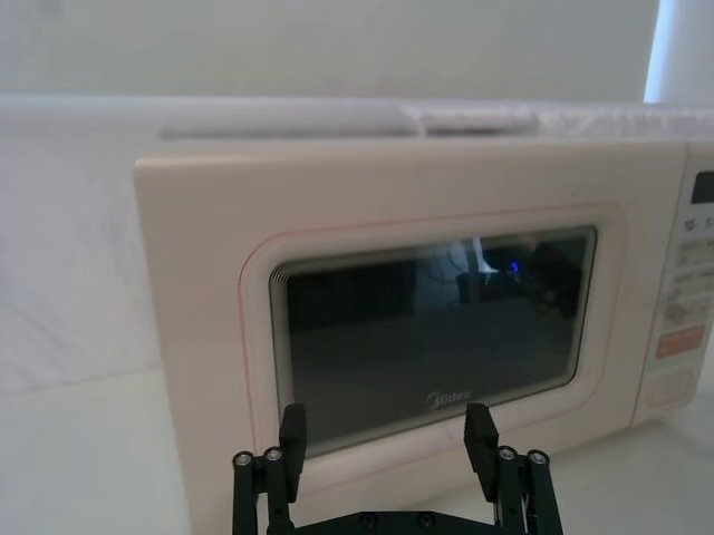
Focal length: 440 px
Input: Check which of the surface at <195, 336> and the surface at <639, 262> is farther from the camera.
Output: the surface at <639, 262>
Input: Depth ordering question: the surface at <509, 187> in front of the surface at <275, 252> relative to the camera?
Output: no
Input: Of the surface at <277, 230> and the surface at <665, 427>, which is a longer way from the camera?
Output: the surface at <665, 427>
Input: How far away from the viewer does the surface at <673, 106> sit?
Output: 0.711 meters
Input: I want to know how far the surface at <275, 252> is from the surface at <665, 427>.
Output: 0.394 meters
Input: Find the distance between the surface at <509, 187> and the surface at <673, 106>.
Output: 0.661 meters
